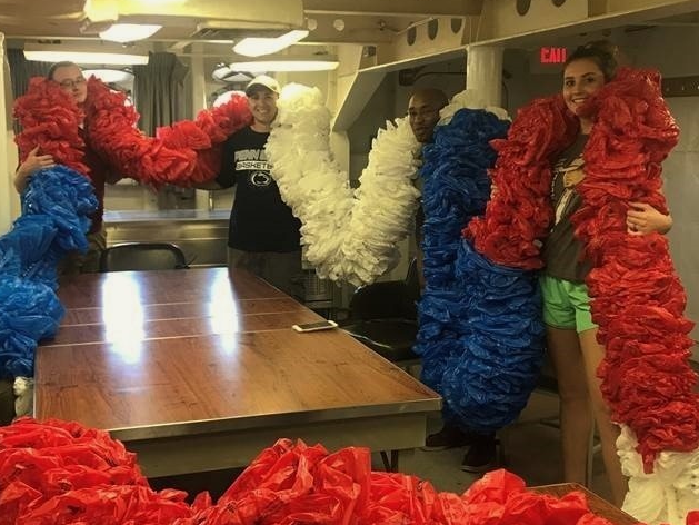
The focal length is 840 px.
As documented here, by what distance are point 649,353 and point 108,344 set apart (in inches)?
66.6

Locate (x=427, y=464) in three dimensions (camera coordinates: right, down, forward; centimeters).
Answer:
(35, 90, 372)

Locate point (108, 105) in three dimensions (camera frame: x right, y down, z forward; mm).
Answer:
(-1152, -751, 3976)

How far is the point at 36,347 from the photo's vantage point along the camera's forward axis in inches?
107

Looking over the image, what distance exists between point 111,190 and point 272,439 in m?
5.80

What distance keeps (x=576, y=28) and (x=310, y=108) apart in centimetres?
130

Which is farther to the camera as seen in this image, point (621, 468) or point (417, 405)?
point (621, 468)

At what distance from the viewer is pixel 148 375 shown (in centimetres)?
235

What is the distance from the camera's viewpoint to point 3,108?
11.5 ft

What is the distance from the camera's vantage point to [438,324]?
3433mm

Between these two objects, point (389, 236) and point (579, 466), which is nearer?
point (579, 466)

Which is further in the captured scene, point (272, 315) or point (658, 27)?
point (658, 27)

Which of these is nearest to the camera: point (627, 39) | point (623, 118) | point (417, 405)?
point (417, 405)

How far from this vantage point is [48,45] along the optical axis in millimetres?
4999

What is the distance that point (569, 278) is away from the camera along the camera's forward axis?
2859 millimetres

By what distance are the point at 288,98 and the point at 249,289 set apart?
99 cm

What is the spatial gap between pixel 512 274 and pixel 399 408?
1.12m

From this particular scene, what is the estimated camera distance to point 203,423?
1965 millimetres

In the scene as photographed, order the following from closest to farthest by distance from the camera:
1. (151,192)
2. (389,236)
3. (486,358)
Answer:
1. (486,358)
2. (389,236)
3. (151,192)

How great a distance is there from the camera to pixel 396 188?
3776 millimetres

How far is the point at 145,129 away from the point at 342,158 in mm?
1719

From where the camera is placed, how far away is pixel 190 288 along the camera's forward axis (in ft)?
12.7

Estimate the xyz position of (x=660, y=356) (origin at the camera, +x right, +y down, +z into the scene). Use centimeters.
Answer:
(89, 27, 241)
